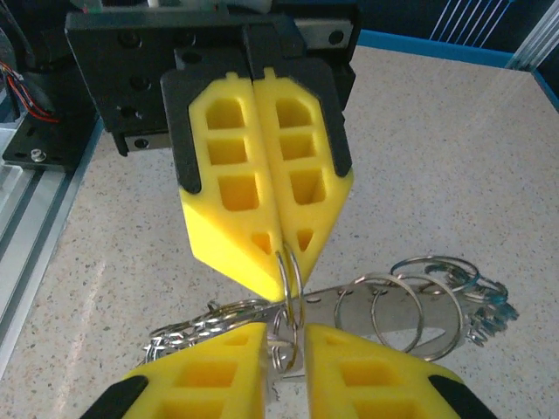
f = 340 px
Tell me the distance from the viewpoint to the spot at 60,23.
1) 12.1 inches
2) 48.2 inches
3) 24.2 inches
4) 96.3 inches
1
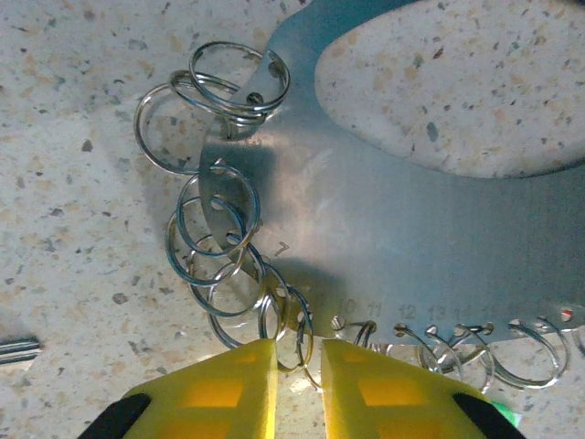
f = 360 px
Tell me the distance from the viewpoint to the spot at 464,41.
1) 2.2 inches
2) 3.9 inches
2
